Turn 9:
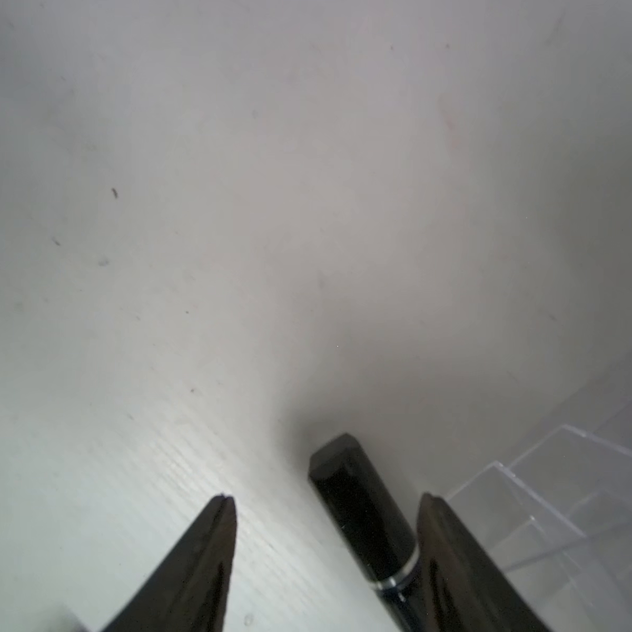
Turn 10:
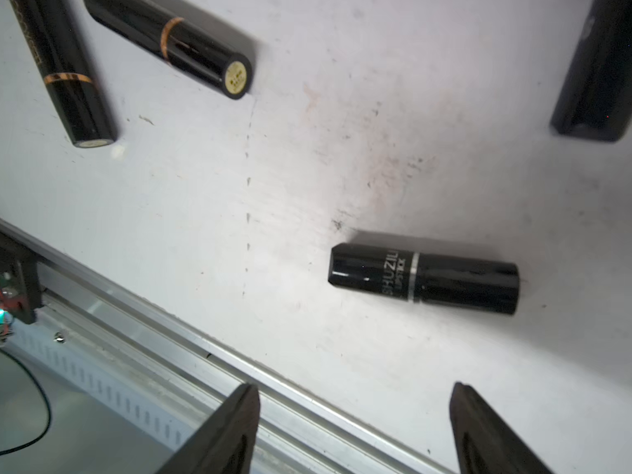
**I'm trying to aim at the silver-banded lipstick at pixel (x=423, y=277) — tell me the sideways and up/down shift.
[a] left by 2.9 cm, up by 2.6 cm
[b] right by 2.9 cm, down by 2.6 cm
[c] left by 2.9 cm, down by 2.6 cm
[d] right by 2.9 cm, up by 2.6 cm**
d

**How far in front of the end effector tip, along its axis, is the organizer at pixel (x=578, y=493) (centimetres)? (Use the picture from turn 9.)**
2.4 cm

